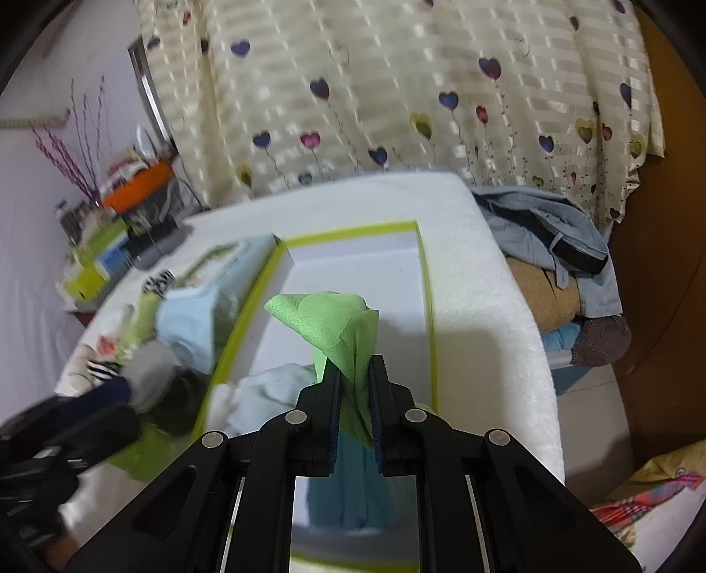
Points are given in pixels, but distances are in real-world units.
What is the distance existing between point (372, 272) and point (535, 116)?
2.058ft

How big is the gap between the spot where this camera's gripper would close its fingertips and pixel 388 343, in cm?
8.2

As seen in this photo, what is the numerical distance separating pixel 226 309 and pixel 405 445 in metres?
0.191

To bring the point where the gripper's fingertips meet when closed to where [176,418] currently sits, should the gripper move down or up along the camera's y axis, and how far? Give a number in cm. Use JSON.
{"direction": "down", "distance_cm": 6.4}

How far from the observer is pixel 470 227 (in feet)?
0.961

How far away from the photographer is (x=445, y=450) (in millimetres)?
62

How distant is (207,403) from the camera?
163 millimetres

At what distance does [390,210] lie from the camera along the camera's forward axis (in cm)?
36.0

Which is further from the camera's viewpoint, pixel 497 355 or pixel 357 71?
pixel 357 71

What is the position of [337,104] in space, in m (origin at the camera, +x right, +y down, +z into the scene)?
(-0.033, -0.458, 0.534)

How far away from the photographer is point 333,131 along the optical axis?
1.972 ft

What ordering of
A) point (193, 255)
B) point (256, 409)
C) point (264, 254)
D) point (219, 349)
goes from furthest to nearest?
point (193, 255) > point (264, 254) > point (219, 349) > point (256, 409)

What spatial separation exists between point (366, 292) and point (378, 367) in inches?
5.78

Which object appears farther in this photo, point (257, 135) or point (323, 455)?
point (257, 135)

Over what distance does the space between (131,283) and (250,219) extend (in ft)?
1.063

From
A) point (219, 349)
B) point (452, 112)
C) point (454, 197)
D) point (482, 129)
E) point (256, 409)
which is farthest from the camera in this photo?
point (482, 129)

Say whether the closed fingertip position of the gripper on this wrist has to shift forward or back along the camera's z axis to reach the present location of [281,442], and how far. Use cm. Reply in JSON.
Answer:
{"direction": "back", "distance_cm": 6.3}

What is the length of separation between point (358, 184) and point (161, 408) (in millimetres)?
443

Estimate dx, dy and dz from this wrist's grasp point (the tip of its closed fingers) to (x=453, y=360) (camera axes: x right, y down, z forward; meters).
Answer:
(0.072, 0.010, 0.051)

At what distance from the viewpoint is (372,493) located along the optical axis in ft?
0.354

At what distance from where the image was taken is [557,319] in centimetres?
41.9

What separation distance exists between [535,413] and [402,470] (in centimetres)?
12.7

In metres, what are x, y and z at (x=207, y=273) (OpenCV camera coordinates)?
(-0.132, -0.020, 0.226)

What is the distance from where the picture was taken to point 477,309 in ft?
0.680

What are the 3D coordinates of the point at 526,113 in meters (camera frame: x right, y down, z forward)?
(0.434, -0.452, 0.452)

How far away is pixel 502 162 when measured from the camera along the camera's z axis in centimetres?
58.6

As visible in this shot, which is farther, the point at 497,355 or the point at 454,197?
the point at 454,197
